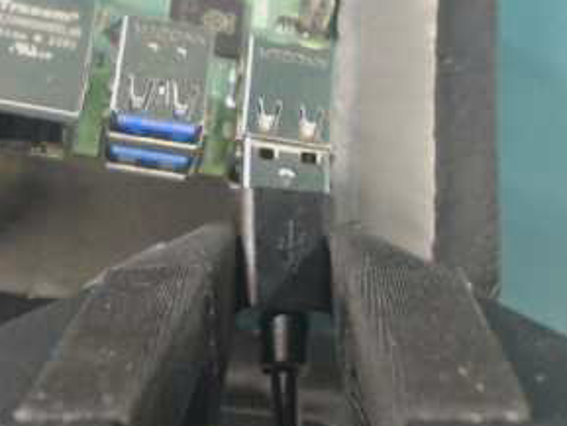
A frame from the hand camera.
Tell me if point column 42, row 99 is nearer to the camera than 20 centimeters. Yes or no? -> Yes.
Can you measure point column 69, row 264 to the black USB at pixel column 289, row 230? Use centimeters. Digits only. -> 4
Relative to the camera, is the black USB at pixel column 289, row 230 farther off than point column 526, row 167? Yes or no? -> No.
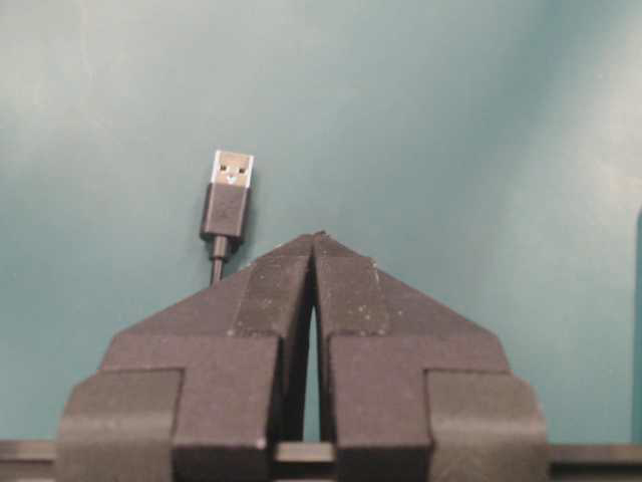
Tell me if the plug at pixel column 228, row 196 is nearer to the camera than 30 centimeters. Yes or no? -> Yes.
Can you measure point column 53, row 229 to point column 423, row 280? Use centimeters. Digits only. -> 12
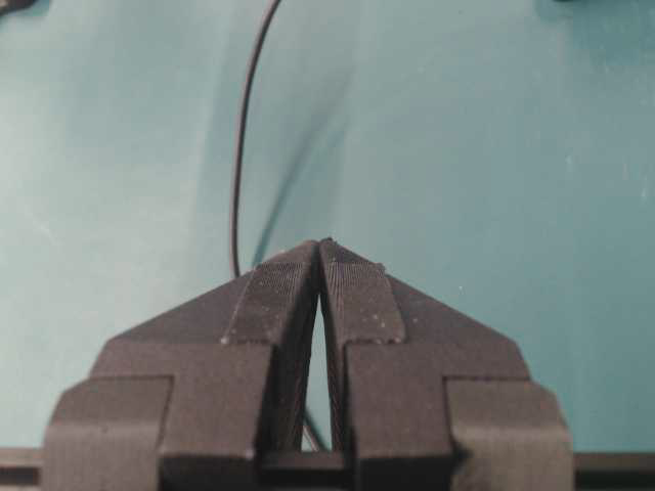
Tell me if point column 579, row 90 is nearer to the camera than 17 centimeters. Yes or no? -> No.
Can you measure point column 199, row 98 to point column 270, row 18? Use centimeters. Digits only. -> 6
